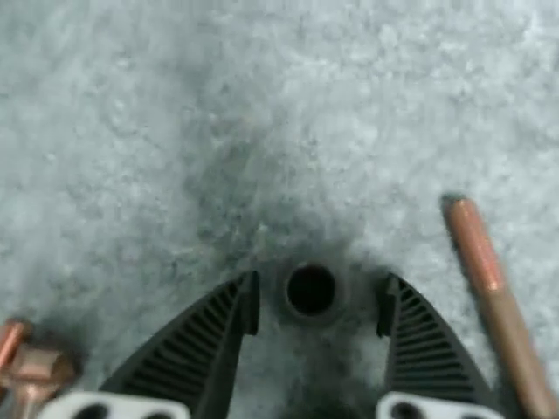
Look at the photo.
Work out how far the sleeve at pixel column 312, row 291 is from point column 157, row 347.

0.050 m

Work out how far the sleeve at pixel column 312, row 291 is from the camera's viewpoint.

0.122 m

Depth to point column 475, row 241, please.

0.117 m

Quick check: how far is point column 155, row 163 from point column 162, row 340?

0.067 m

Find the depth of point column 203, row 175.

0.134 m

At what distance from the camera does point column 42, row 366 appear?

0.110 m

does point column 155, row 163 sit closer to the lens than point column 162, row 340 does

no

